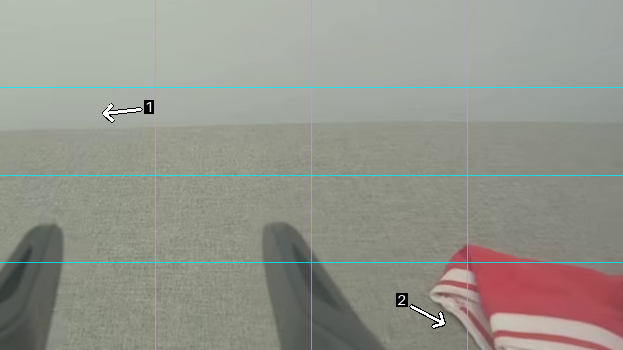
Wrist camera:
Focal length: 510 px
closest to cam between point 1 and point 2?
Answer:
That would be point 2.
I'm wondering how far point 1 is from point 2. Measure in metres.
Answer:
The distance is about 0.491 m.
